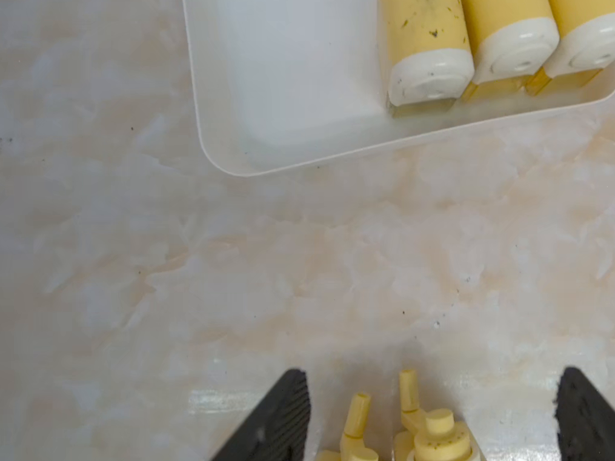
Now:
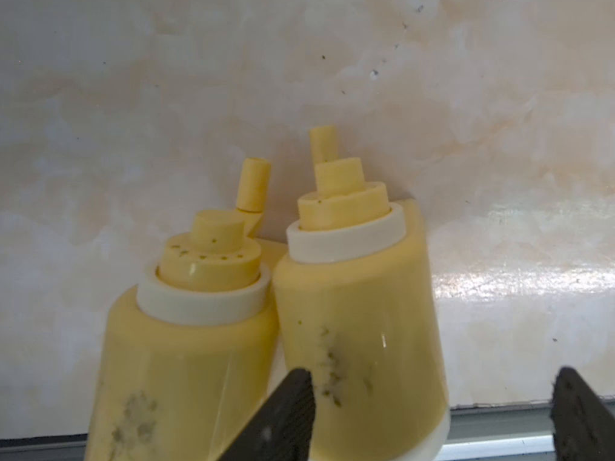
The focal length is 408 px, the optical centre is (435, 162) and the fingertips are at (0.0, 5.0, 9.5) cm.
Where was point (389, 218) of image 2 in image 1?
[474, 456]
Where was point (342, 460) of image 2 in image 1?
out of view
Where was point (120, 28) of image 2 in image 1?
[269, 292]
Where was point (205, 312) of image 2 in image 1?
out of view
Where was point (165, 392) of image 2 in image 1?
out of view
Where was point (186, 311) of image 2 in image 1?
out of view
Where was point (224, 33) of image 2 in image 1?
[339, 296]
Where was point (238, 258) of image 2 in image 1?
out of view
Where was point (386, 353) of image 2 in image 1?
out of view
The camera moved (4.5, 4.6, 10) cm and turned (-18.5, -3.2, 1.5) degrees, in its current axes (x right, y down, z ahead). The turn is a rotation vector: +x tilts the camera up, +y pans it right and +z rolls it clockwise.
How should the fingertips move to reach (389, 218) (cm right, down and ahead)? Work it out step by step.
Match in image 1: (474, 456)
Lens distortion: small
Corrected for the turn = (474, 456) rotated by (18.5, 3.2, -1.5) degrees = (495, 289)
Disparity in x = 495 - 389 = 106 px
Pixels from centre = 495 - 435 = 60 px
Depth = (focal length * move right - pixels from centre * move ahead) / disparity = (408 * 4.5 - 60 * 10) / 106 = (1836 - 600) / 106 = 1236 / 106 = 11.7 cm
Right of the camera = (x - centre x) * depth / focal length = (389 - 435) * 11.7 / 408 = -1.3 cm
Down from the camera = (y - centre y) * depth / focal length = (218 - 162) * 11.7 / 408 = 1.6 cm
From the fingertips = (right, down, depth) - fingertips = (-1.3, 1.6, 11.7) - (0.0, 5.0, 9.5) = (-1.3, -3.4, 2.2) cm
Between the fingers? no
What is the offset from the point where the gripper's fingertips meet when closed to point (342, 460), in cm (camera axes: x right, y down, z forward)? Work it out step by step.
Match in image 1: out of view, so can't triangulate
Depth by eye ~ 10.7 cm
Right of the camera ~ -2.4 cm
Down from the camera ~ 7.3 cm
From the fingertips = (right, down, depth) - fingertips = (-2.4, 7.3, 10.7) - (0.0, 5.0, 9.5) = (-2.4, 2.3, 1.2) cm
Between the fingers? no
